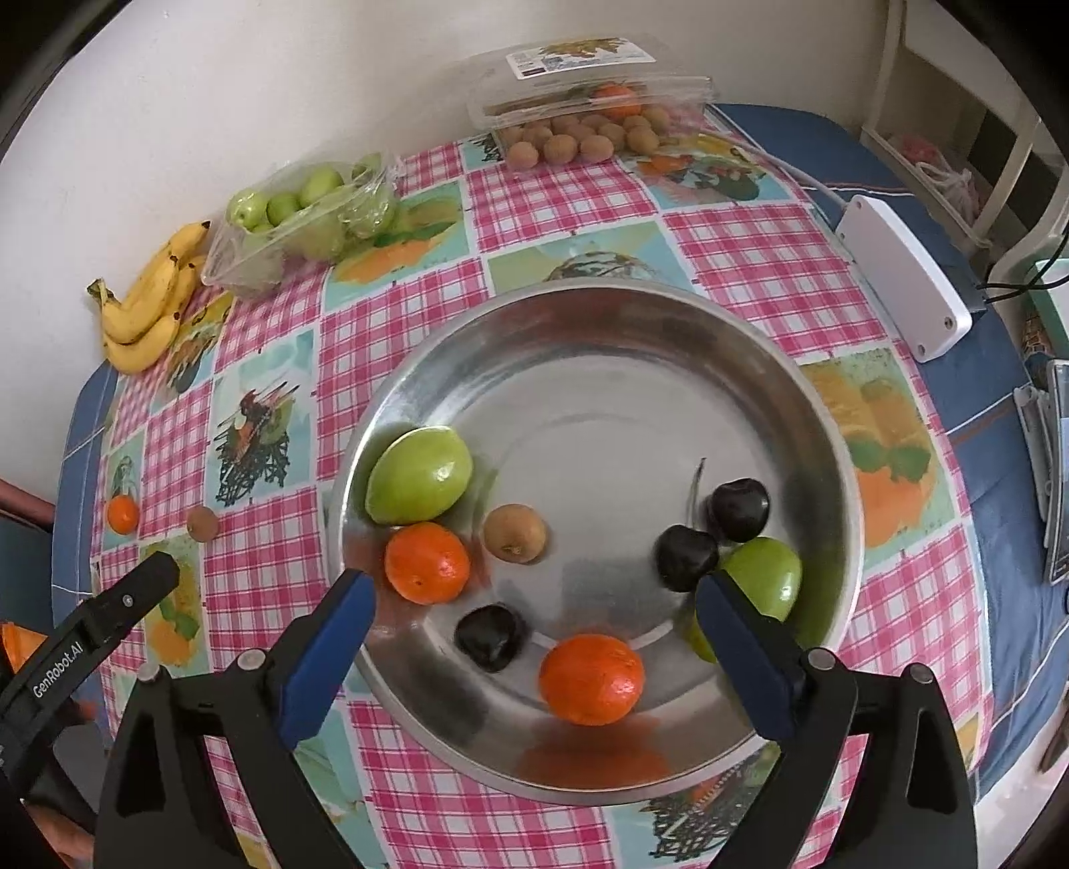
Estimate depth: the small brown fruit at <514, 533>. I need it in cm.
16.9 cm
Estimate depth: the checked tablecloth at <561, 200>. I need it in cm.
25.3 cm
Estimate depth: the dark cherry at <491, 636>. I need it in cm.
16.1 cm
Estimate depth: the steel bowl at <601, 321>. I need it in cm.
19.9 cm
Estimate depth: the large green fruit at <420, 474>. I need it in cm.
17.4 cm
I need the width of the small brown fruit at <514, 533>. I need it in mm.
30 mm
